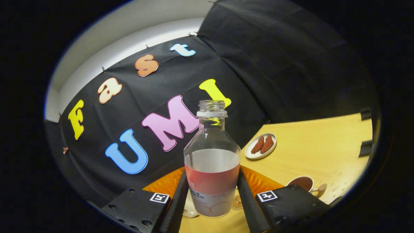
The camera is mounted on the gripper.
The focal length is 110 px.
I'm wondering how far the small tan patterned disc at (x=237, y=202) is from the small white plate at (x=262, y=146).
The distance is about 389 mm.
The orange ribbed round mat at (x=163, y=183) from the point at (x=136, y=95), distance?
roughly 818 mm
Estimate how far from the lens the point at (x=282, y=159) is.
The point at (x=282, y=159) sits about 406 mm away.
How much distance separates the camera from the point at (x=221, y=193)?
Maybe 95 mm.
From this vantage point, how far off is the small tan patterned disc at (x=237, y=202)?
The depth is 312 mm.
